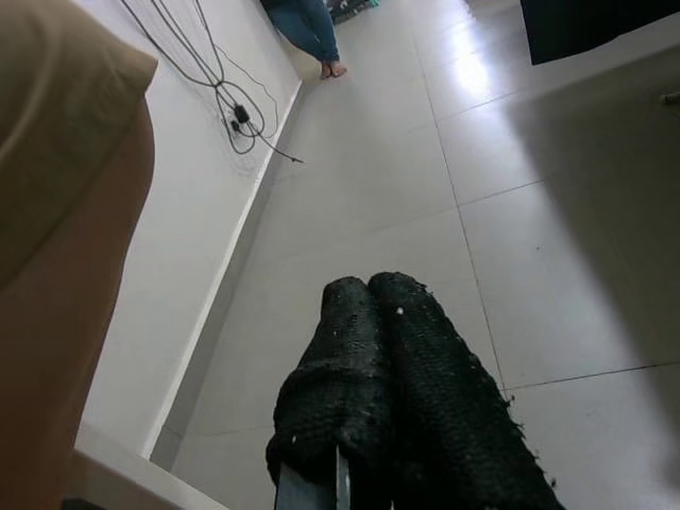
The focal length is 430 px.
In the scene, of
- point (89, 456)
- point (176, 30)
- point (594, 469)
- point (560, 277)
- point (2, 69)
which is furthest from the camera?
point (176, 30)

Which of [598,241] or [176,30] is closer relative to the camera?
[598,241]

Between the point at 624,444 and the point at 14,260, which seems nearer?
the point at 14,260

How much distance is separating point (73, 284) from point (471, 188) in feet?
3.694

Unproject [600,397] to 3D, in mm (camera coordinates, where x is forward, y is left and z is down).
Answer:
(702, -414, 229)

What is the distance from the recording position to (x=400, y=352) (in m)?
0.067

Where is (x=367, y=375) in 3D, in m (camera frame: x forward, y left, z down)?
(0.062, -0.003, 0.017)

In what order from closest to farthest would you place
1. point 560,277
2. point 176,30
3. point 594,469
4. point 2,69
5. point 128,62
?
point 2,69 → point 128,62 → point 594,469 → point 560,277 → point 176,30

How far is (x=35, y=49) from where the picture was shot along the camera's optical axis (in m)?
0.196

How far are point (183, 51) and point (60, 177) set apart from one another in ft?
4.651

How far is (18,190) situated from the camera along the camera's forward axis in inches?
7.97

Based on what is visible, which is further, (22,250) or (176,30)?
(176,30)

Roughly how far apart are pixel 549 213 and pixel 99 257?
1012 millimetres

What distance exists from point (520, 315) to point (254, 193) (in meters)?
1.082

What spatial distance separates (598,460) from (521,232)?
1.745ft

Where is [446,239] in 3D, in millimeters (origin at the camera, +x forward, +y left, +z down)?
(1117, -261, -43)

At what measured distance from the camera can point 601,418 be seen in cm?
67.8

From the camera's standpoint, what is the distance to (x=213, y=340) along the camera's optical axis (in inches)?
46.74

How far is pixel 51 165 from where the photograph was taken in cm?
21.4

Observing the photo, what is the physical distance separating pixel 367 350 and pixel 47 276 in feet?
0.774

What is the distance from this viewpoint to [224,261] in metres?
1.351

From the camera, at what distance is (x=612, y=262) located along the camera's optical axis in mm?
873

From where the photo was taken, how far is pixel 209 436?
96.4 centimetres
